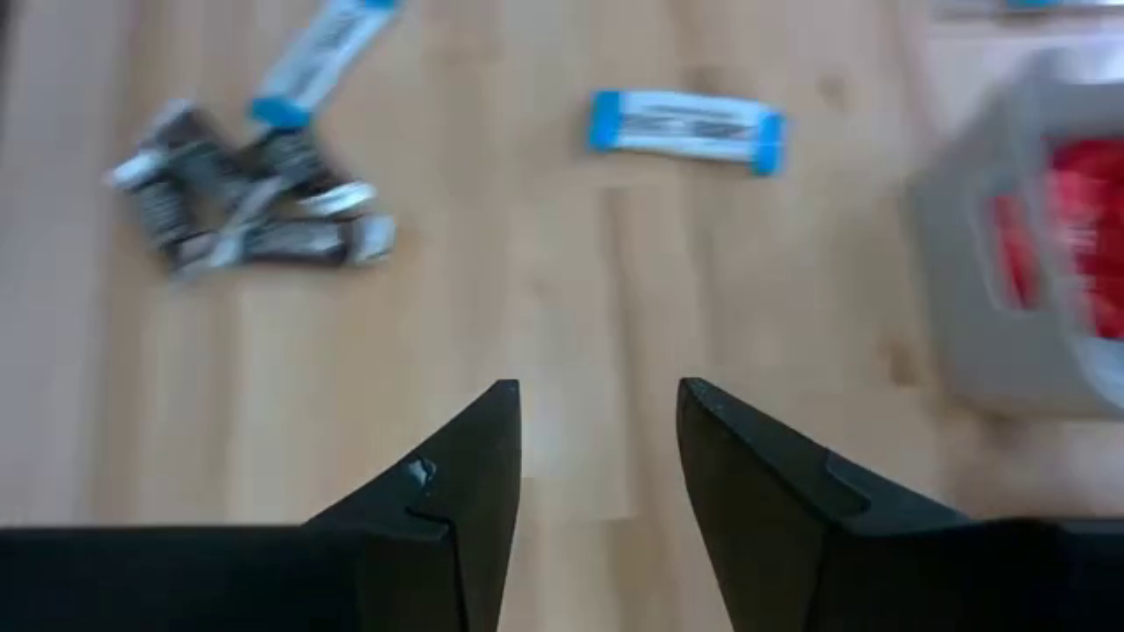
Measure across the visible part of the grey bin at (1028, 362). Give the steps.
True span: about 12.6 cm
Edge pixels: (1016, 78), (1016, 413)
Span in the image = 413 - 78 = 335 px
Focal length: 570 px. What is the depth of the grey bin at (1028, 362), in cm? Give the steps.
Distance from the camera = focal length * true span / span in the image = 570 * 12.6 / 335 = 21.4 cm
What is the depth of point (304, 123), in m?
0.289
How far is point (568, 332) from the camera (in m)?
0.266
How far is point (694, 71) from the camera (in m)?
0.298
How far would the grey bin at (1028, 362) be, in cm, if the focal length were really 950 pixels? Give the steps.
Distance from the camera = focal length * true span / span in the image = 950 * 12.6 / 335 = 35.7 cm
